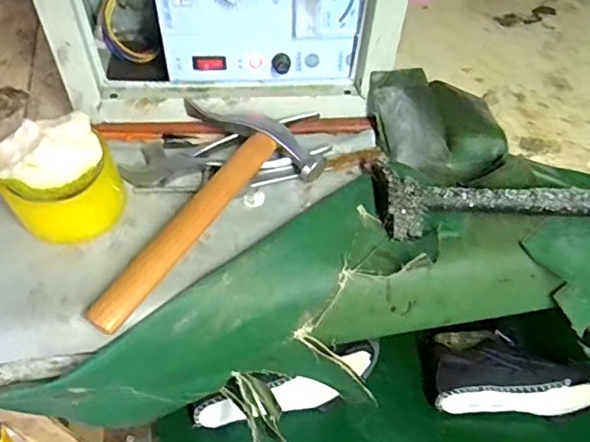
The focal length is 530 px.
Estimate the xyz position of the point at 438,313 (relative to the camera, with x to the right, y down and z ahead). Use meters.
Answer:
(0.129, 0.083, 0.469)

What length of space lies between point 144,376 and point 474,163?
0.363 m

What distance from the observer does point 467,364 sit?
713mm

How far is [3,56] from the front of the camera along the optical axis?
59.7 cm

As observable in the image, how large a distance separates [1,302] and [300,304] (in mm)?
234

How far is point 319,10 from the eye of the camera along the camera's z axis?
48.0cm

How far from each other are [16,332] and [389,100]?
0.374m

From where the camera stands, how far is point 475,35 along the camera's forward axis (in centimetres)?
65.5

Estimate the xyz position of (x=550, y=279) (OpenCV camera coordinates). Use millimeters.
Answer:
(233, 53, 471)

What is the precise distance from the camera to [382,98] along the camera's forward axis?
0.508 metres

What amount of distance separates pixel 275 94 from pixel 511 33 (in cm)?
34.0

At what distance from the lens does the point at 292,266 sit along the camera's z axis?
0.430 metres

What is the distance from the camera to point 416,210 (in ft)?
1.479

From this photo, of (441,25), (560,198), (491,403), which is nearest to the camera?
(560,198)

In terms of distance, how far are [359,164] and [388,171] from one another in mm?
53

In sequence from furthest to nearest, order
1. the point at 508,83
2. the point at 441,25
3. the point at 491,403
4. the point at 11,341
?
the point at 491,403 → the point at 441,25 → the point at 508,83 → the point at 11,341

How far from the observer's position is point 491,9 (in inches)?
27.00

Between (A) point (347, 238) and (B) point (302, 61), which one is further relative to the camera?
(B) point (302, 61)

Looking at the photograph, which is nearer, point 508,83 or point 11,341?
point 11,341

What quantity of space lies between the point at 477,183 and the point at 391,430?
41.5cm

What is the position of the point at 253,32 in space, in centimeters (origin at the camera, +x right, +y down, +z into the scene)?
(-3.8, -17.4, 49.7)

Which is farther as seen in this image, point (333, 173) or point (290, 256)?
point (333, 173)

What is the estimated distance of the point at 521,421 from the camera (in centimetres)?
74.7
